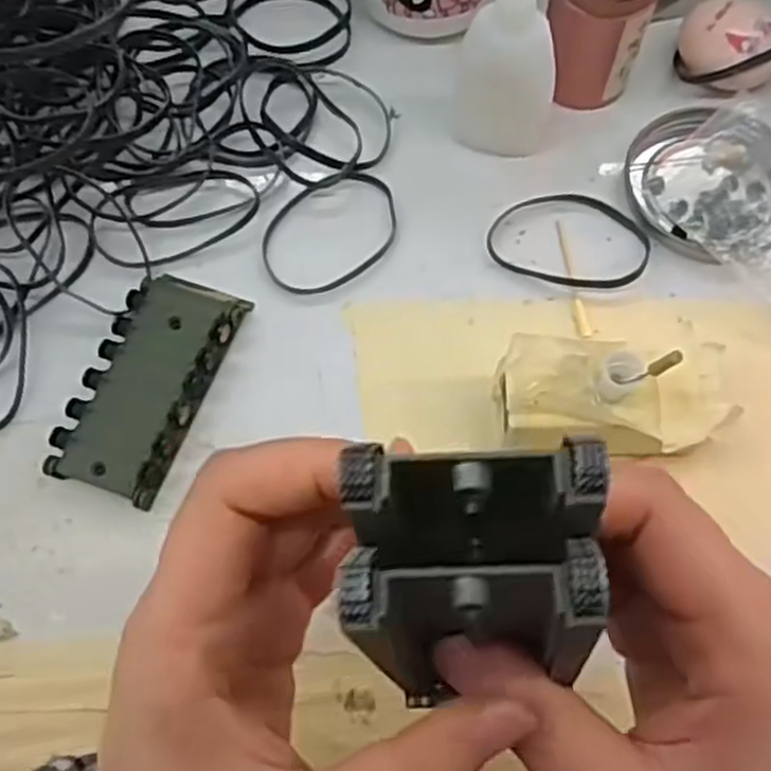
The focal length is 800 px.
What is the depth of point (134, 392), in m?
0.312
